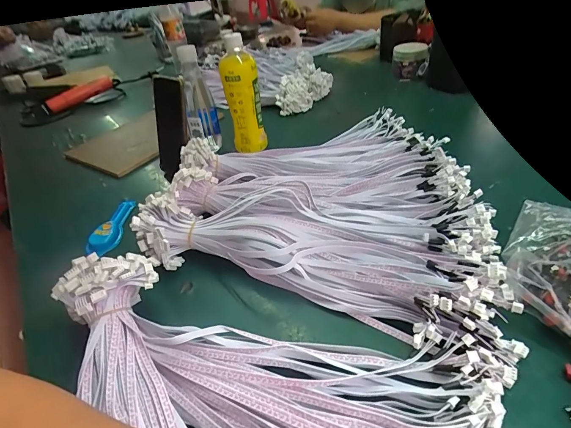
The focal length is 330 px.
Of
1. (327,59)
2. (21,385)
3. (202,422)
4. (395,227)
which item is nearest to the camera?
(21,385)

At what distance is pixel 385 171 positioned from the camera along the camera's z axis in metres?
0.483

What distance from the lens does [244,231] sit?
0.400m

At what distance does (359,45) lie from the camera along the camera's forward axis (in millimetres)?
1043

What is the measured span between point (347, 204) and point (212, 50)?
3.056 ft

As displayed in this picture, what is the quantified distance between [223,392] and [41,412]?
0.412 feet

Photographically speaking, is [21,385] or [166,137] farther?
[166,137]

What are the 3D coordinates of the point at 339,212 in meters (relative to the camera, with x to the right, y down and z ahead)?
(0.070, -0.001, 0.436)

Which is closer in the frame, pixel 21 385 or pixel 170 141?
pixel 21 385

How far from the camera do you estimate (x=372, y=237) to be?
1.294 ft

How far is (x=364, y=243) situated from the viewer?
15.33 inches

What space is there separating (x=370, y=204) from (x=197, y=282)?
24.7 cm

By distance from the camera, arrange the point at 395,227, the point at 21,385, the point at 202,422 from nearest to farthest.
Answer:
the point at 21,385 < the point at 202,422 < the point at 395,227

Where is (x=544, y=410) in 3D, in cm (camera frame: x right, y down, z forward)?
(20.5, 15.5, 26.4)

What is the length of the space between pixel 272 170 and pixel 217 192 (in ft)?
0.319

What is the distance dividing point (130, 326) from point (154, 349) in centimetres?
3.4

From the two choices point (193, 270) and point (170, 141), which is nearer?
point (193, 270)

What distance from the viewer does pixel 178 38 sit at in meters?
0.958

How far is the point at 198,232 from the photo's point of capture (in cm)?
42.5

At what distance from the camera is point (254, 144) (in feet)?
2.058

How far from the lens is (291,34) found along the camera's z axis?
4.016 ft

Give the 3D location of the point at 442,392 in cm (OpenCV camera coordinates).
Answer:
(12.5, 14.2, 26.6)

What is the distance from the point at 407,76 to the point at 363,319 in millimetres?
697
